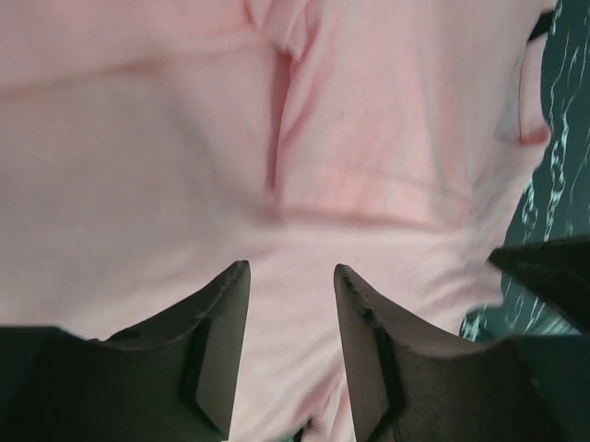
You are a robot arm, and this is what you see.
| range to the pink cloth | 5.3 inches |
